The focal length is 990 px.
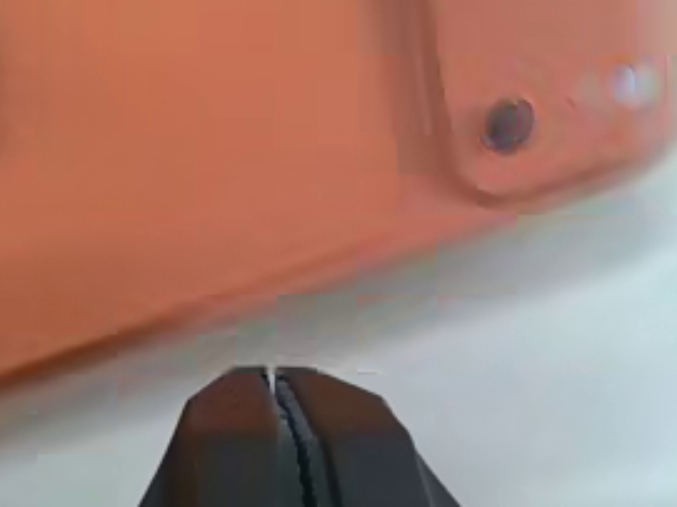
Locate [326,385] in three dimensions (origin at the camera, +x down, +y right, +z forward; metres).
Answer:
(0.012, -0.001, 0.089)

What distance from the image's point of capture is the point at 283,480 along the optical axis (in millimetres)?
73

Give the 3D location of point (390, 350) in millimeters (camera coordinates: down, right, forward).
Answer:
(14, 7, 144)

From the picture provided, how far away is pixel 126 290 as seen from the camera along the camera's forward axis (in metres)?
0.120

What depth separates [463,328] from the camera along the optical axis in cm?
15.1

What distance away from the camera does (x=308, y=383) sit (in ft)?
0.293

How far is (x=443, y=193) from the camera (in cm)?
14.3

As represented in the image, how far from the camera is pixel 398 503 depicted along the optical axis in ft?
0.234

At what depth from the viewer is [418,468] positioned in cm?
7.5

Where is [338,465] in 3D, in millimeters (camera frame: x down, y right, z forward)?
(16, 0, 74)

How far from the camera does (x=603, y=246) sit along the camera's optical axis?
168 millimetres

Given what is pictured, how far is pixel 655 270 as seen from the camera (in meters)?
0.171
